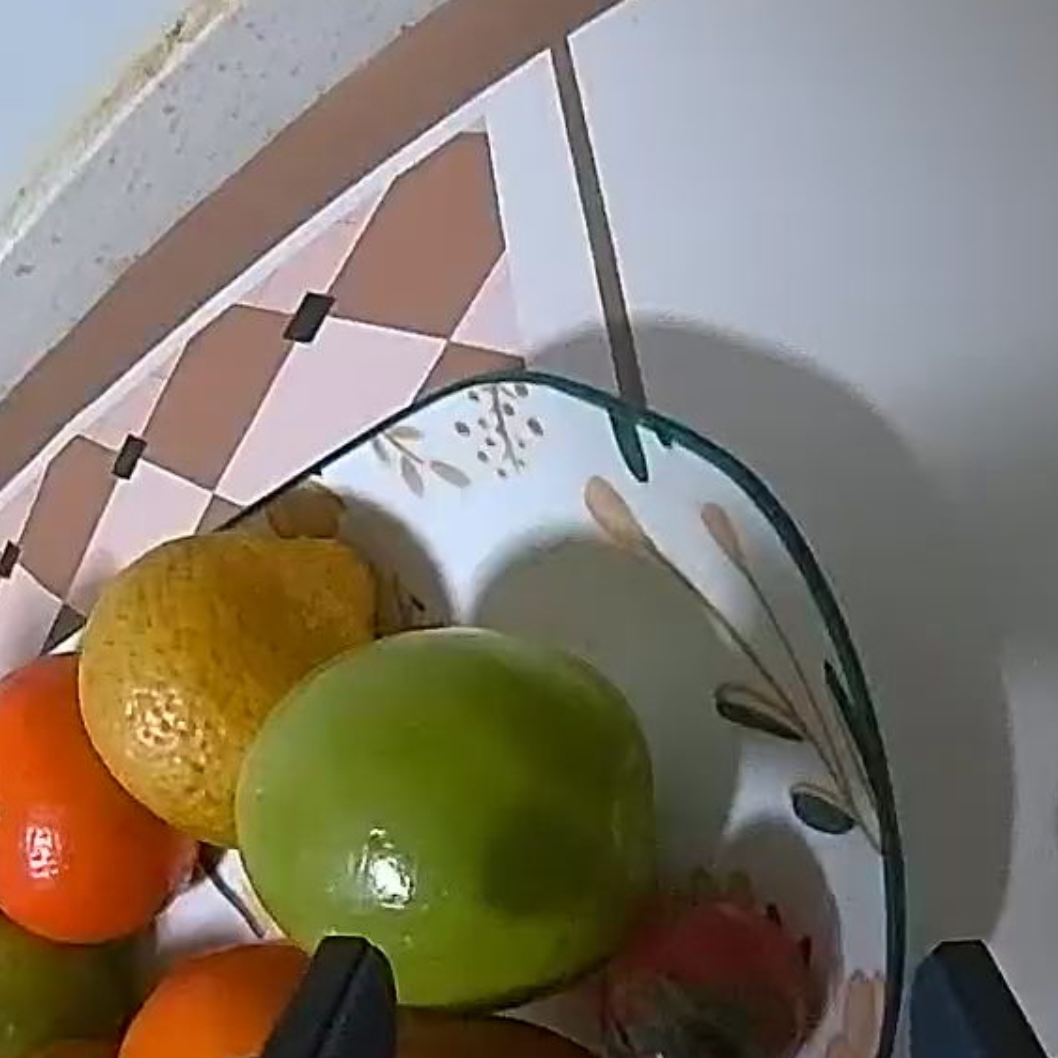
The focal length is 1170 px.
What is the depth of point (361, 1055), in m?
0.10
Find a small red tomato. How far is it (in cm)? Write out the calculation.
Location: (713, 998)
Endpoints: (621, 950), (797, 1047)
Size in pixels = √((797 - 621)² + (1047 - 950)²) = 201 px
Real size ≈ 2.7 cm
Depth = focal length · real size / size in pixels = 1170 · 2.7 / 201 = 15.7 cm
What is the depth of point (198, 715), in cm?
17.5
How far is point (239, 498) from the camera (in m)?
0.27
